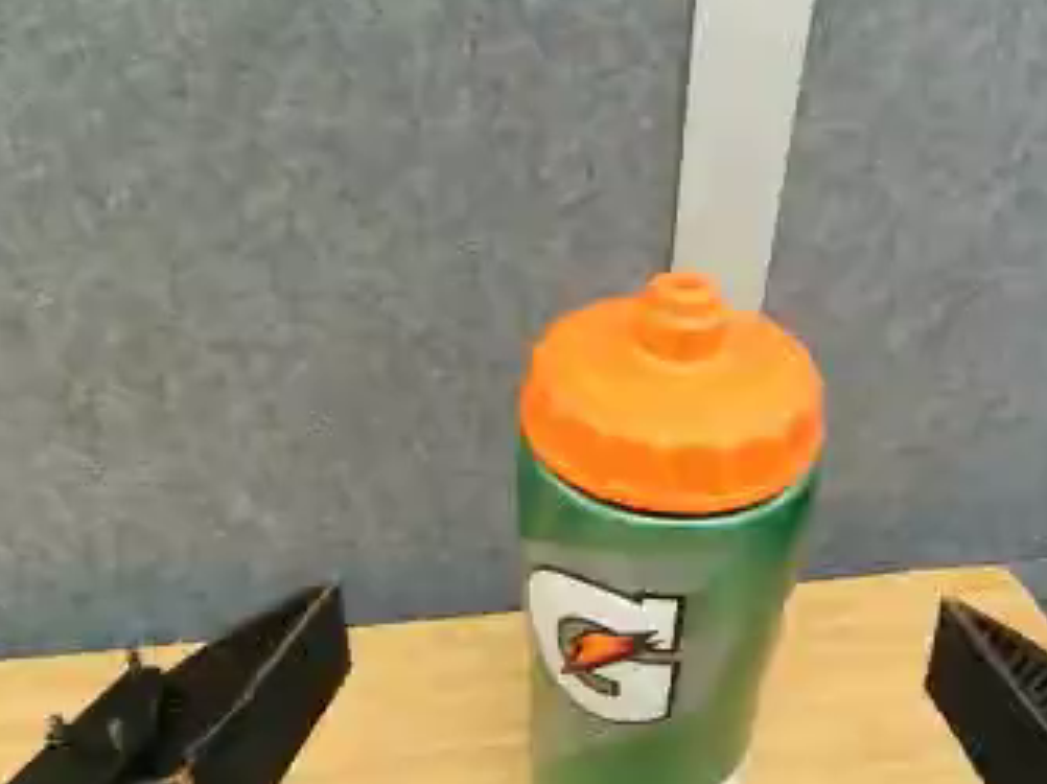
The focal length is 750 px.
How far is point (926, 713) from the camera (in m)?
0.337
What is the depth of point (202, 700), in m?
0.134
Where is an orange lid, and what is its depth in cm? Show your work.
Location: (666, 402)
Edges: (521, 393), (822, 393)
Size in pixels = 822 - 521 = 301 px
Real size ≈ 6.7 cm
Depth = focal length * real size / size in pixels = 750 * 6.7 / 301 = 16.7 cm
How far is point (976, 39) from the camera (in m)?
0.272
